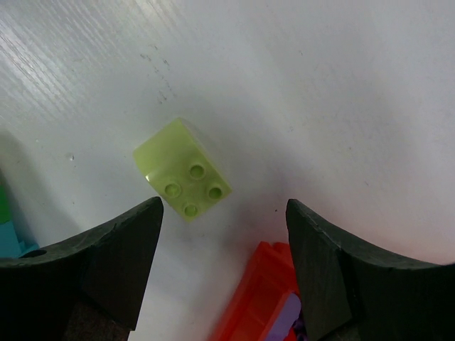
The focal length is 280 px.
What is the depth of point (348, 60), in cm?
15.5
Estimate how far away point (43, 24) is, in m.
0.120
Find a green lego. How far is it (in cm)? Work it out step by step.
Location: (171, 160)
Opposite edges: (153, 136), (207, 208)
Apparent size = √((207 - 153)² + (208 - 136)²) = 90 px
Real size ≈ 4.7 cm
Distance from the camera = focal length · real size / apparent size = 280 · 4.7 / 90 = 14.6 cm
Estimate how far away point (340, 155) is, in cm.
17.6
